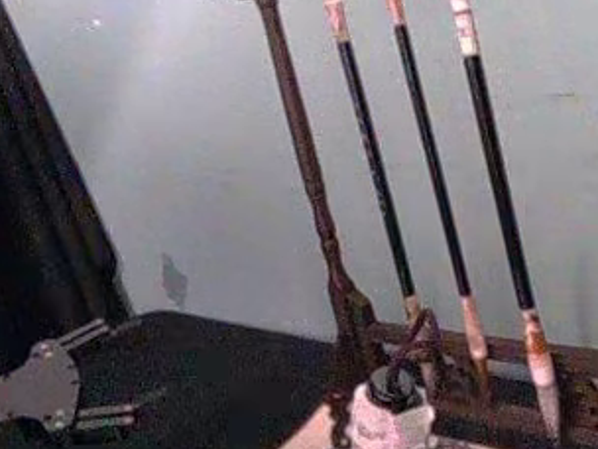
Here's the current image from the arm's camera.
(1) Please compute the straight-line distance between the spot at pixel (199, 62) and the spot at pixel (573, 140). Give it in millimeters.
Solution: Roughly 414 millimeters in a straight line.
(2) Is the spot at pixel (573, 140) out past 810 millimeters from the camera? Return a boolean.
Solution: false
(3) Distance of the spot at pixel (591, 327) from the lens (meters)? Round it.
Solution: 0.54 meters from the camera.
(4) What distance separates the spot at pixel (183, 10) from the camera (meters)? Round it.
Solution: Maybe 0.77 meters.
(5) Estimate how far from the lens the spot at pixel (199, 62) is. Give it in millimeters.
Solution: That's 781 millimeters.
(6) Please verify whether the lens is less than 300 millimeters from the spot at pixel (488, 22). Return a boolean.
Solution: false
